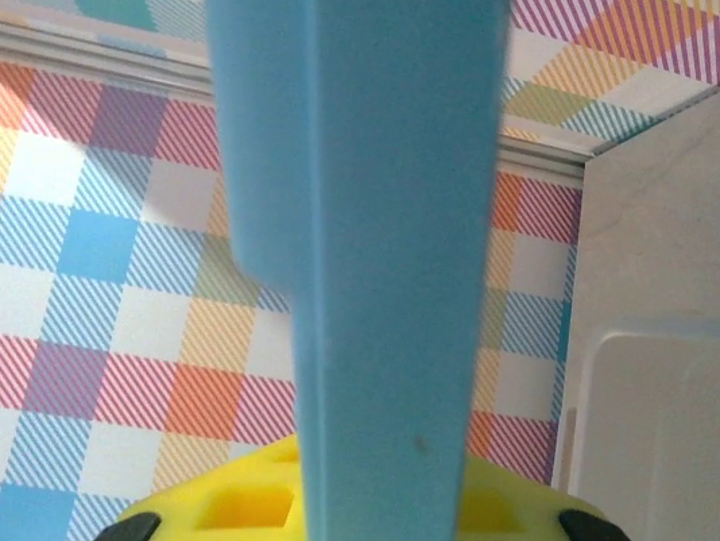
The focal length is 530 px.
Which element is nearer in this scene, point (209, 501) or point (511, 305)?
point (209, 501)

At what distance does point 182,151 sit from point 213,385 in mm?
313

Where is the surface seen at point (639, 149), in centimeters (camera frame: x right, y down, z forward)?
(34.1, -14.8, 64.5)

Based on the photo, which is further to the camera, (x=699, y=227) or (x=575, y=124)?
(x=575, y=124)

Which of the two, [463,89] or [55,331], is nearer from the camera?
[463,89]

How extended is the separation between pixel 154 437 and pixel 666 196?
0.67 m

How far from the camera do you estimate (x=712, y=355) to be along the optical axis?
39.4cm

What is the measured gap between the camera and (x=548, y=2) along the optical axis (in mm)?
470

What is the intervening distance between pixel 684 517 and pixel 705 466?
0.133ft

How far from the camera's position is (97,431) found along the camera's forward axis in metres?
0.66

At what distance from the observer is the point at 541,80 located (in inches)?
23.64

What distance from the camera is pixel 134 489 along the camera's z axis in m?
0.66

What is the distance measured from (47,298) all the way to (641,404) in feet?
2.17

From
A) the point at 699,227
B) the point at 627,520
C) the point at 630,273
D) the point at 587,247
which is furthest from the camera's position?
the point at 587,247

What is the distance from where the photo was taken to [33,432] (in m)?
0.65

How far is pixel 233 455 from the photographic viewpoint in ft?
2.24

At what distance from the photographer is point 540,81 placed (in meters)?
0.60

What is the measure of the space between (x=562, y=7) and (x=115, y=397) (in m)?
0.66

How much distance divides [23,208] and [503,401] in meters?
0.69

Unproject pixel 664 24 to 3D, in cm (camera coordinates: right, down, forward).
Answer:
(27.4, -22.1, 47.1)

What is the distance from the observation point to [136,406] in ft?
2.19

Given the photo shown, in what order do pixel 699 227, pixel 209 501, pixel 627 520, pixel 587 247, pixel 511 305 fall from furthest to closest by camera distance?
pixel 511 305, pixel 587 247, pixel 699 227, pixel 627 520, pixel 209 501

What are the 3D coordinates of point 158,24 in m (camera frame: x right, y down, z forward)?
(-0.235, -0.287, 0.603)
